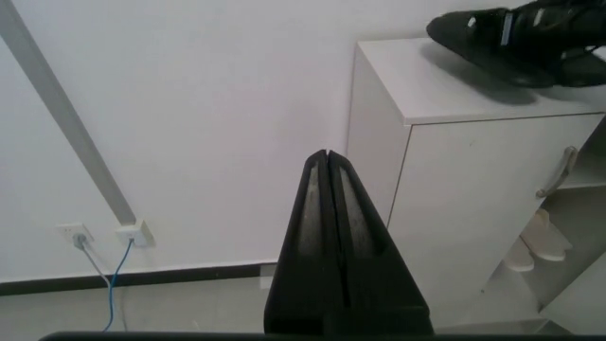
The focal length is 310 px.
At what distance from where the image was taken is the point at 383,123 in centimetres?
45.8

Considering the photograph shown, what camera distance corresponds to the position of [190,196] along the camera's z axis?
0.804 meters

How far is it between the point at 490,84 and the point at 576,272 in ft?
1.952

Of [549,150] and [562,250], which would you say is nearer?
[549,150]

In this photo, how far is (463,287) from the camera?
687mm

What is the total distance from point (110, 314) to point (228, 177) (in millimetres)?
639

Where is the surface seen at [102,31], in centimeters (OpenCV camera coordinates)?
(-35.0, -25.1, 54.6)

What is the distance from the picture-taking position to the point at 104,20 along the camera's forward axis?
0.534m

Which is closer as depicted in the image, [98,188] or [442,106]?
[442,106]

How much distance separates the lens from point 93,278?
1.001 meters

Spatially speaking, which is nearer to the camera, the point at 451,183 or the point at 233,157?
the point at 451,183

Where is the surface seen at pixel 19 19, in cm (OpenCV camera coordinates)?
(-47.6, -26.1, 52.7)

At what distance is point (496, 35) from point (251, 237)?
30.02 inches

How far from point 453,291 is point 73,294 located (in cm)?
114.6

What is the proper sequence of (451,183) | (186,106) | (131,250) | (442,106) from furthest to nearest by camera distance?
(131,250), (186,106), (451,183), (442,106)

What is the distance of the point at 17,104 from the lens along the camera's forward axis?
0.615 meters

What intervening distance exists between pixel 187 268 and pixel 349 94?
0.747 meters

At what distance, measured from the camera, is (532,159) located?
43.0 cm

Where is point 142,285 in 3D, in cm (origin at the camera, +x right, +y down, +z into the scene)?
(-53.4, 37.0, 104.1)

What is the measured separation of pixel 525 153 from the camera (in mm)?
421

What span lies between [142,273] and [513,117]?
1057mm

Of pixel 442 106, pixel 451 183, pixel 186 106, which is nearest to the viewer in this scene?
pixel 442 106

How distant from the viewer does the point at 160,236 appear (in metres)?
0.895
